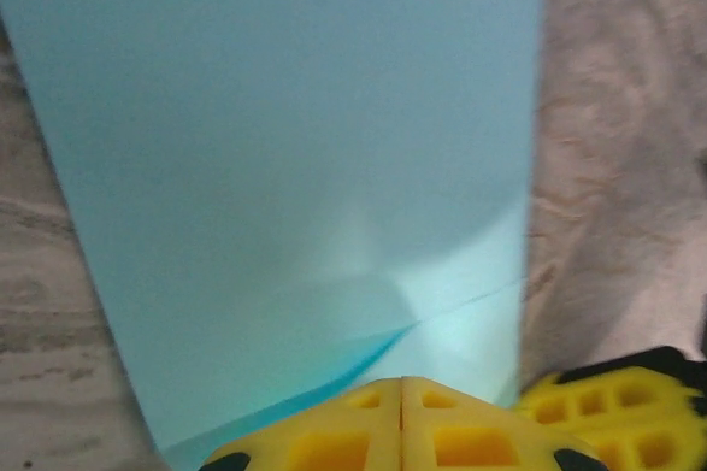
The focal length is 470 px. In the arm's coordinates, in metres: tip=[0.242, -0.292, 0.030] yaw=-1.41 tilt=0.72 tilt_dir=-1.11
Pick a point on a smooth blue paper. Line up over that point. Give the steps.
Smooth blue paper: pixel (287, 122)
Going straight down, the gripper lands at: (350, 369)
Gap right in the picture ≈ -0.013 m
Gap up in the picture ≈ 0.054 m
Picture right, in the arm's axes = (cos(yaw), sin(yaw)) = (cos(-1.41), sin(-1.41)) = (0.160, -0.987)
Picture up, in the arm's axes = (-sin(yaw), cos(yaw)) = (0.987, 0.160)
Move = gap right * picture right + gap up * picture up = -0.013 * (0.160, -0.987) + 0.054 * (0.987, 0.160) = (0.051, 0.021) m
New position = tip + move = (0.242, -0.292) + (0.051, 0.021) = (0.293, -0.271) m
Length of the move = sqrt(0.051^2 + 0.021^2) = 0.055 m
Lined up already (within 0.02 m)? 0.055 >= 0.02, so no
